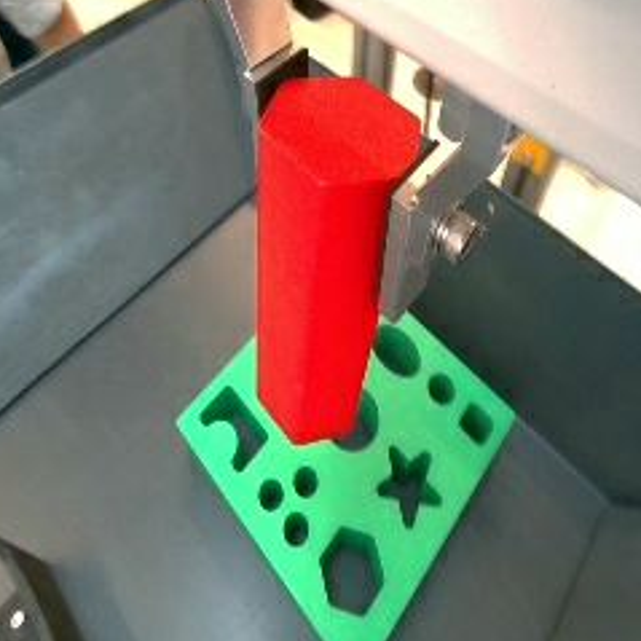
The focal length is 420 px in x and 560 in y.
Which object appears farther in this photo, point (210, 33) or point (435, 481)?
point (210, 33)

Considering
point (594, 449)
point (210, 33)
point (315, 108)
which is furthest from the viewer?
point (210, 33)

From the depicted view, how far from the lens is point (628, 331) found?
13.62 inches

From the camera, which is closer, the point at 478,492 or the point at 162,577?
the point at 162,577

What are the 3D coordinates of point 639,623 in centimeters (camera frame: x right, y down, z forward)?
(24.5, 17.5, 32.3)

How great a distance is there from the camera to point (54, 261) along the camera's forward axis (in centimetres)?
47.2

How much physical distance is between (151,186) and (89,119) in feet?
0.28

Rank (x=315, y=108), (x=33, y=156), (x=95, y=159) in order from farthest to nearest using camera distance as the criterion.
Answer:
1. (x=95, y=159)
2. (x=33, y=156)
3. (x=315, y=108)

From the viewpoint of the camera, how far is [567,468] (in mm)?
428

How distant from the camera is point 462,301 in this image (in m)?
0.45

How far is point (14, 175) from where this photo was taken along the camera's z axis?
44.7 centimetres

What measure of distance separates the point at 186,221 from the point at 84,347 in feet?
0.56

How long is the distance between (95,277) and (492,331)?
45.6 cm

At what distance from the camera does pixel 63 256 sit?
476 mm

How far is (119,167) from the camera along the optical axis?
0.50 m

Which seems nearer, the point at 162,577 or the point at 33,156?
the point at 162,577

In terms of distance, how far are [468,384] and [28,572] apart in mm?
407

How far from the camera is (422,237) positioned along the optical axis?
0.12 meters

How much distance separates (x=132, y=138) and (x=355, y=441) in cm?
38.4

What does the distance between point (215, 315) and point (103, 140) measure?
0.675 ft

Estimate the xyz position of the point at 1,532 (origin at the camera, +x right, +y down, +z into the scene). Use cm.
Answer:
(-31.1, 15.5, 39.6)

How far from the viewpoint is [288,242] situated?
12.9 cm

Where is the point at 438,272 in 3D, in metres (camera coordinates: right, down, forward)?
(0.129, -0.040, 0.460)
